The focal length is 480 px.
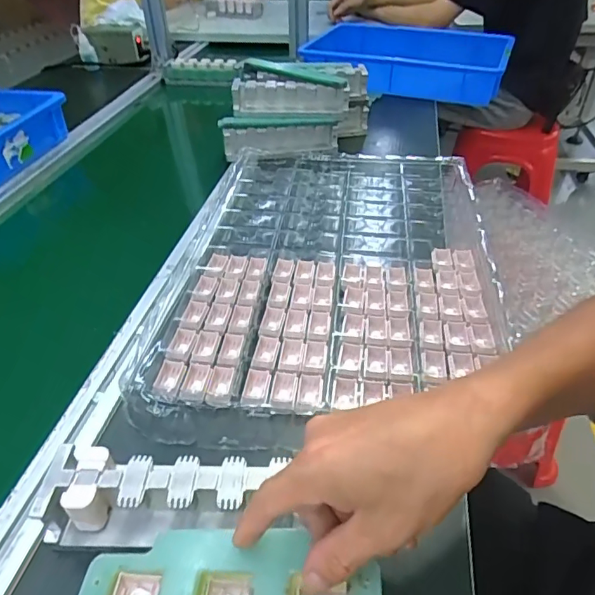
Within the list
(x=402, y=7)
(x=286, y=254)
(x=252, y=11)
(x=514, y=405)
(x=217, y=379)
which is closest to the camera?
(x=514, y=405)

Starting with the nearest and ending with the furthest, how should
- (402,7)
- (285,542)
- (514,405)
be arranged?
(514,405) < (285,542) < (402,7)

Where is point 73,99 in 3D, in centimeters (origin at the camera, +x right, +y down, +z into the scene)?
(-62.2, -55.1, 133.5)

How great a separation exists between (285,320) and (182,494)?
0.718 ft

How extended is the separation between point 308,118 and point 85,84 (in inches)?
32.67

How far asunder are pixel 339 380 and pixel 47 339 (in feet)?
2.772

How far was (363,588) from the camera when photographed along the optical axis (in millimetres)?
261

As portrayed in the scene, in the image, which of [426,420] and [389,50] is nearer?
[426,420]

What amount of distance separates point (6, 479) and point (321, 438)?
40.48 inches

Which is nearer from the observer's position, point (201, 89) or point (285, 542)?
point (285, 542)

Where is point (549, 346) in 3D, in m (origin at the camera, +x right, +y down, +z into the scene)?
(0.157, 0.030, 0.299)

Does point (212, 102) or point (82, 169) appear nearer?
point (82, 169)

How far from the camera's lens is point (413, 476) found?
236 mm

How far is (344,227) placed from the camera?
2.045ft

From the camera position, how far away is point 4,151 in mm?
760

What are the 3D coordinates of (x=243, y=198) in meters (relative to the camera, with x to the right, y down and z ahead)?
(-0.076, -0.139, 0.677)

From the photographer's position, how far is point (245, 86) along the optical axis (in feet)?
2.594

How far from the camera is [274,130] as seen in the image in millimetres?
796

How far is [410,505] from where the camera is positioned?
23.5cm

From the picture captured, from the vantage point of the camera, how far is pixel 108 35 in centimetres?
120.3

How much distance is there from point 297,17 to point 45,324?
0.898 metres

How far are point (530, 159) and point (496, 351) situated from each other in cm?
140.1

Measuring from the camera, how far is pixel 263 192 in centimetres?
72.1
